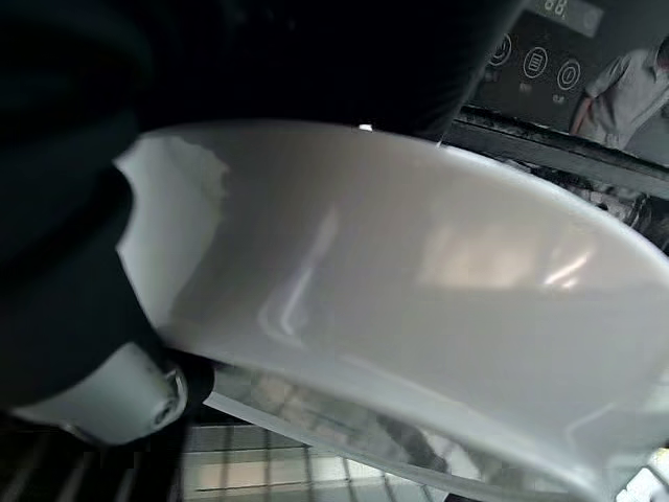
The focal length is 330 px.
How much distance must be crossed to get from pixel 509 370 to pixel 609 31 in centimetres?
22.6

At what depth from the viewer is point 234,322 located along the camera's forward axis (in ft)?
0.247

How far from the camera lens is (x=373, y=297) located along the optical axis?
2.78 inches

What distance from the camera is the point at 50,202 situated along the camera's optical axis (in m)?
0.046

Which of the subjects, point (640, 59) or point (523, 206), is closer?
point (523, 206)

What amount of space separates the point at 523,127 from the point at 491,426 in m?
0.200

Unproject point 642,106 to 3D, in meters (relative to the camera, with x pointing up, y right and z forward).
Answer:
(0.103, 0.206, 0.207)

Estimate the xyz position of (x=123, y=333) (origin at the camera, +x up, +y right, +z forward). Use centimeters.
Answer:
(-1.2, -3.7, 6.4)

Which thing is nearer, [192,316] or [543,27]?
[192,316]

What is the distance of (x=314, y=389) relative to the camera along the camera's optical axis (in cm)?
7.3

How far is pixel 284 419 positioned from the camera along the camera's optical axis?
4.87 inches

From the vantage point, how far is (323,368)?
0.072 meters

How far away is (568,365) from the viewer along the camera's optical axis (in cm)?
7.2

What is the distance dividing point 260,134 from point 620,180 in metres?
0.287

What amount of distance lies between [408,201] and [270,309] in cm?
3.7

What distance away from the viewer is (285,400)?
10.9 centimetres

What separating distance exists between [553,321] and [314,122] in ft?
0.213

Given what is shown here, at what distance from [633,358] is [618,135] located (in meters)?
0.221

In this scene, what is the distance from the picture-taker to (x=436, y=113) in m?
0.076

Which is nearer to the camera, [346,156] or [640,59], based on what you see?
[346,156]

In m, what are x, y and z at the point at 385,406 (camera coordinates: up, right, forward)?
(-0.030, 0.014, 0.072)
